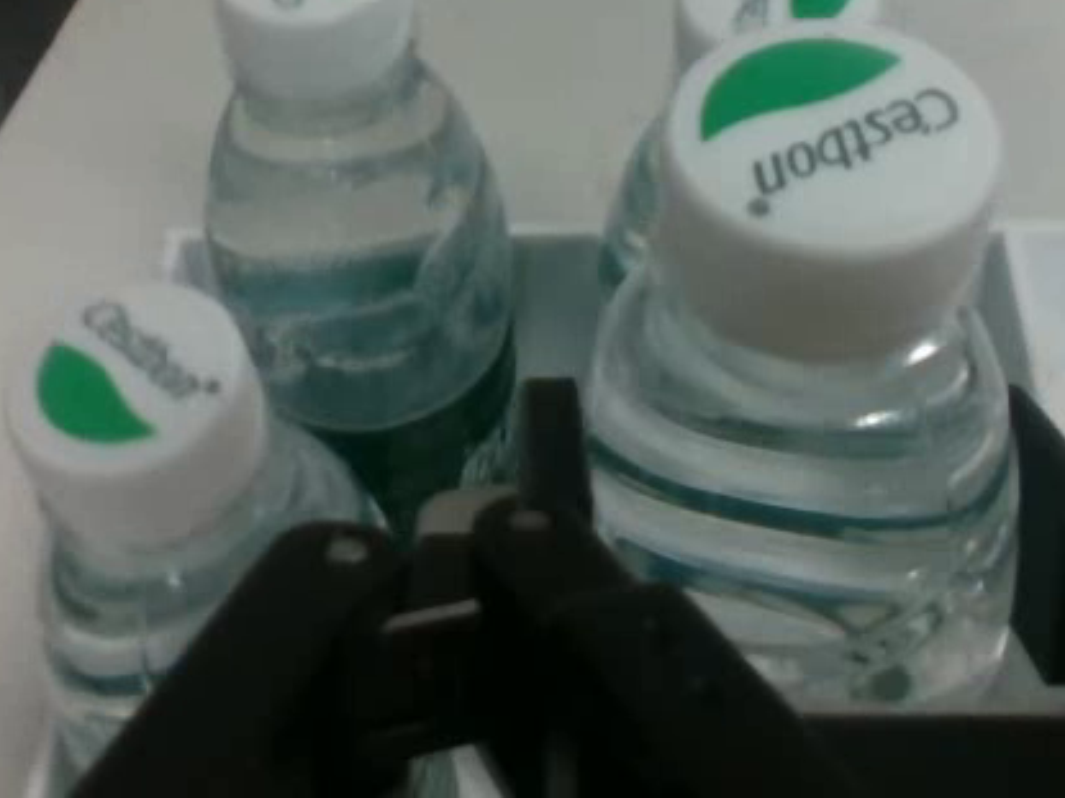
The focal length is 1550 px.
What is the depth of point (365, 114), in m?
0.260
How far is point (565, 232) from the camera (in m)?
0.353
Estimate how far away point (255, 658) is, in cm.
11.3
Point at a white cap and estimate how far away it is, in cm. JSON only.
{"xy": [314, 1], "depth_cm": 24.3}
